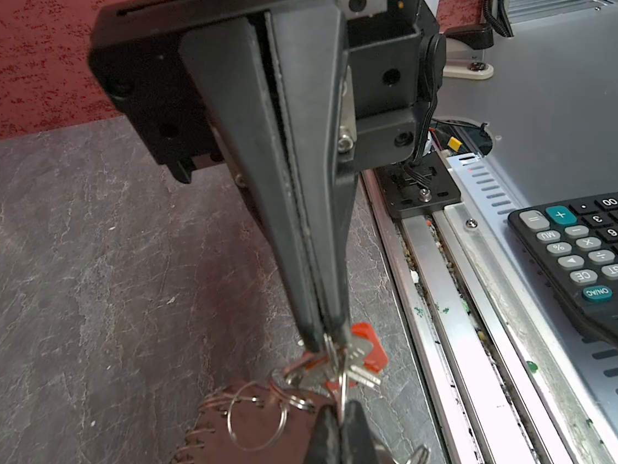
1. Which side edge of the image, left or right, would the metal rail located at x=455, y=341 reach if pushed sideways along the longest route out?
left
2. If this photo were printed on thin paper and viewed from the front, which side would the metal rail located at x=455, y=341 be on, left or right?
right
